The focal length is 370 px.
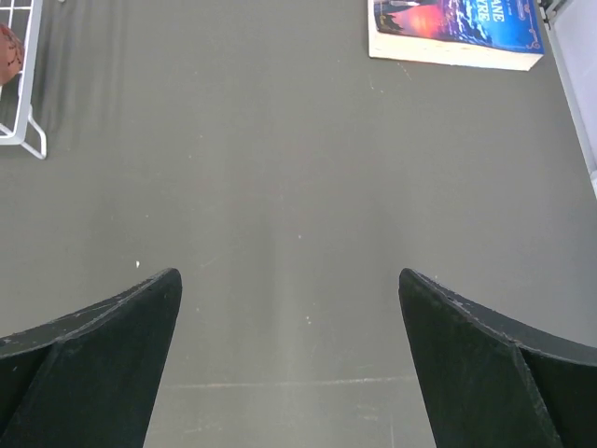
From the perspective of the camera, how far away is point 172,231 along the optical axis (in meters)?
0.38

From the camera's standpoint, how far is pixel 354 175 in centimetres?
41.2

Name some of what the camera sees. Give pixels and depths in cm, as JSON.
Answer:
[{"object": "rack", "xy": [19, 121], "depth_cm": 35.4}]

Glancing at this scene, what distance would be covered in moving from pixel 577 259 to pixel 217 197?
1.313 feet

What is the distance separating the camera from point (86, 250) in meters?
0.37

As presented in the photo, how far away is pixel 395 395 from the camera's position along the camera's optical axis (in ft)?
1.14

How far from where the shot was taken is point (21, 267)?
36.4 cm

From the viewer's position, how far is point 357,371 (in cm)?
35.2

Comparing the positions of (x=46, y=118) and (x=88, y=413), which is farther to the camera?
(x=46, y=118)

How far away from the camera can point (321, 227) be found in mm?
392

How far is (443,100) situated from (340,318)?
0.29 m

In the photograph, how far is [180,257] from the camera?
14.77 inches

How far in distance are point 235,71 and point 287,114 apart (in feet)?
0.29

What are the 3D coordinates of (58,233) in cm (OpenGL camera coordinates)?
(-24.9, -0.7, -37.5)

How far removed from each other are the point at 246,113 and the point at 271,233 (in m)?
0.15

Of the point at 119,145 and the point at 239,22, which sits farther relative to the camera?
the point at 239,22

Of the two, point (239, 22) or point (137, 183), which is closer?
point (137, 183)

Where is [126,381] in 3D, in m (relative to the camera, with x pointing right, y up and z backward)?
(-0.048, -0.043, -0.100)
